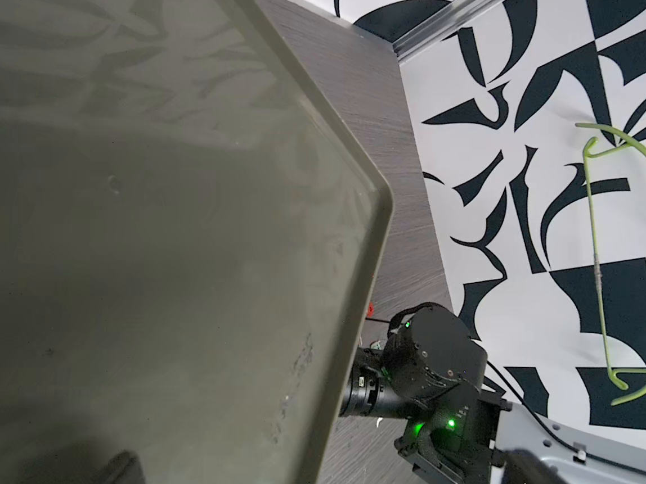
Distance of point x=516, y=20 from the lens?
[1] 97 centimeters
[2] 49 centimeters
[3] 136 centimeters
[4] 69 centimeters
[4]

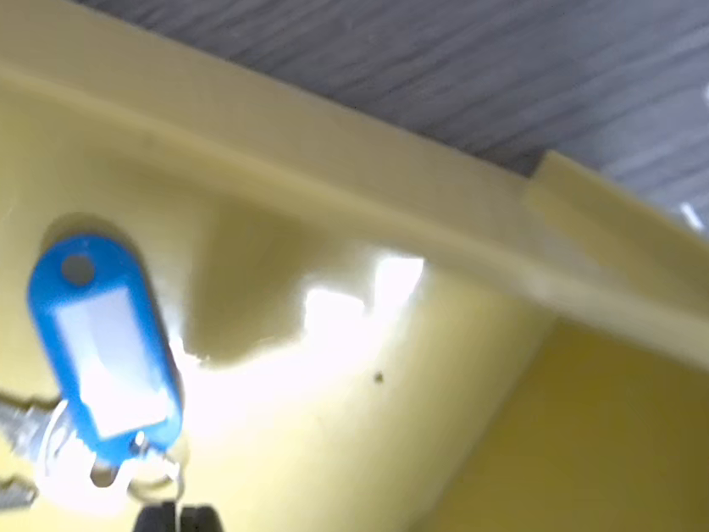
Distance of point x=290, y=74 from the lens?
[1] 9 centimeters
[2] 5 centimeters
[1]

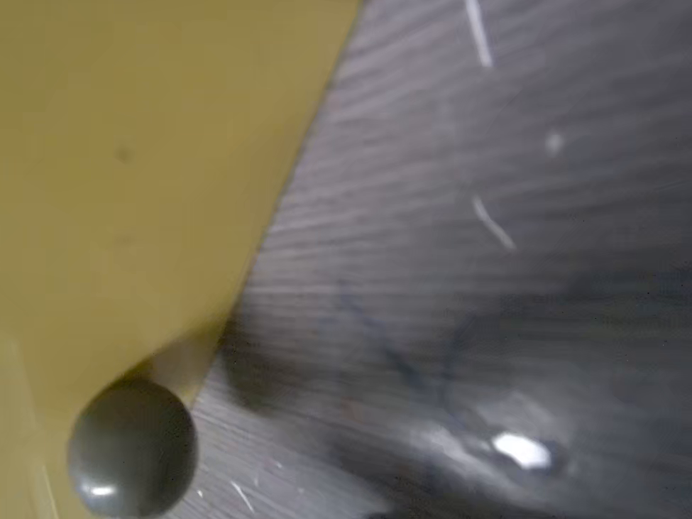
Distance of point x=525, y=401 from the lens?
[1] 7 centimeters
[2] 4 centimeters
[1]

